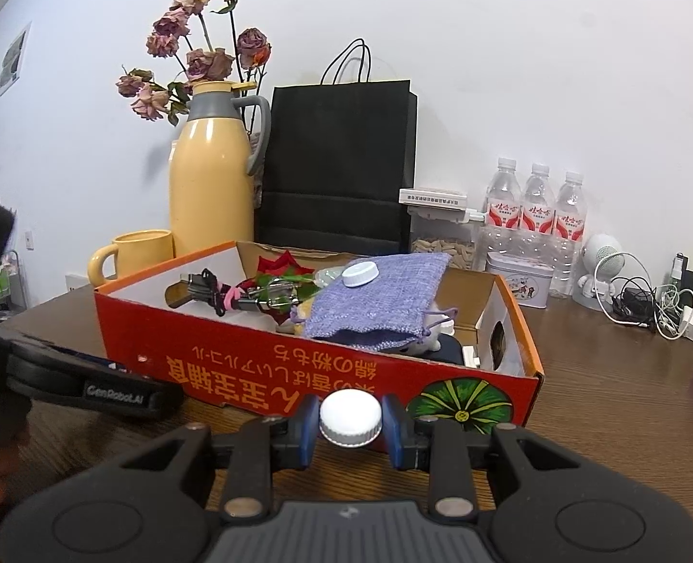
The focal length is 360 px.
Query: What's the distance to the spot at pixel x=253, y=325 from the camera position? In millimeters, please. A rough figure will do.
Result: About 282 mm.
Query: In this picture, how far from the camera is the spot at pixel x=450, y=326? In millimeters, please. A rough figure will do.
Result: Looks like 363 mm.
Query: need distance the spot at pixel x=253, y=325 to the spot at pixel x=319, y=521
In millimeters, please. A rough figure will do.
Result: approx 243 mm
Query: Tell me which of the spot at pixel x=295, y=266 and the spot at pixel x=319, y=521 sits nearer to the lens.
Result: The spot at pixel x=319, y=521 is the nearer one.
Query: Let me know the depth of the spot at pixel x=379, y=253. In millimeters, please. A rough figure will do.
Result: It's 573 mm away.
Query: What's the camera depth reading for the spot at pixel x=629, y=401? In millimeters, please. A rough figure will do.
Result: 250 mm from the camera.
Query: What's the distance from my viewpoint to the spot at pixel x=225, y=42? In millimeters, please. A rough figure will do.
Result: 675 mm from the camera.
